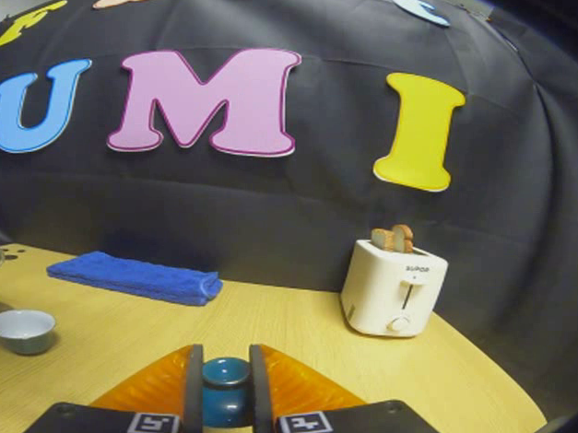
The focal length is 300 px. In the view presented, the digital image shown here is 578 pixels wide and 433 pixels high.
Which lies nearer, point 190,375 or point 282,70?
point 190,375

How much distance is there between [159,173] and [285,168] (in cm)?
26.2

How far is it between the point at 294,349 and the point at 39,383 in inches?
12.43

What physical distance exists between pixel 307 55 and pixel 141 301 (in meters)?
0.667

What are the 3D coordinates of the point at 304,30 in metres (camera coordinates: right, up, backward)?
(0.067, 0.499, -0.571)

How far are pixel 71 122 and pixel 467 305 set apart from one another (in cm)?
110.4

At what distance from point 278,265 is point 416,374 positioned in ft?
1.243

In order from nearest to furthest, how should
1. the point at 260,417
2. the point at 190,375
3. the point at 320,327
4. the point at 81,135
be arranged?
the point at 260,417, the point at 190,375, the point at 320,327, the point at 81,135

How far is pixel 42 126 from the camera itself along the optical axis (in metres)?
0.518

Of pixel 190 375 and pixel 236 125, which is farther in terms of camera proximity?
pixel 236 125

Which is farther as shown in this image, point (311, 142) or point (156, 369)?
point (311, 142)

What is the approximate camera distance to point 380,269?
39.4 centimetres

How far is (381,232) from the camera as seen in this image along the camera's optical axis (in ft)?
1.582

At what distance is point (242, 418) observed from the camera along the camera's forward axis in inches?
3.59

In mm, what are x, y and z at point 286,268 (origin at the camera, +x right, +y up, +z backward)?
(-4, -124, -612)

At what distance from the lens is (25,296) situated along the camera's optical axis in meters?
0.343

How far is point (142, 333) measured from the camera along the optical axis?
33.6cm

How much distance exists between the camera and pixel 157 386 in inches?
3.28

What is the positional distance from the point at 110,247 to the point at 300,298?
46.4cm

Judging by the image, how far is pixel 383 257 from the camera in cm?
39.4

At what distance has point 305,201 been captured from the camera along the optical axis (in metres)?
0.584

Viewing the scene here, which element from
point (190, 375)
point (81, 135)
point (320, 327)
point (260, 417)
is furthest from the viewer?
point (81, 135)

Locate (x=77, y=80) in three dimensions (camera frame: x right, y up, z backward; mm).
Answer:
(-501, 418, -530)
